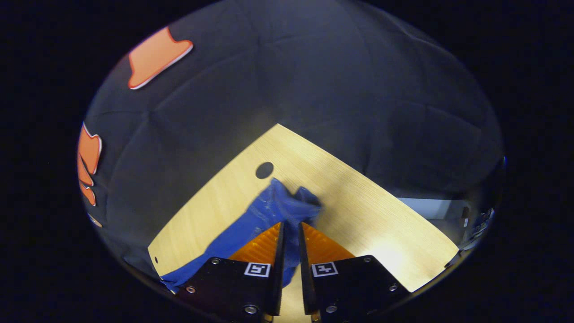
### Which of these two is further from the camera: the table @ (358, 211), the point at (354, 244)?
table @ (358, 211)

### Depth reading at the point at (197, 231)? Give it in mm. Number only.
301

### Find the distance between the point at (168, 196) and the camera. Give it in mm. Number only.
319

### Depth estimate for the point at (360, 116), please. Give it in mm. Number only.
440

### How far back is the point at (291, 93) relative to the point at (265, 245), as seen by the camera? Give it in mm. Number only.
288

### Is the point at (400, 106) less than 300 mm from the camera? Return a boolean.
false

### Based on this photo, what's the distance between the point at (291, 93) and the table @ (358, 211)? Give it in mm. Number only.
387

### Checking: how far is the point at (360, 116) from the point at (354, 244)? Give it in mm. Number only.
455

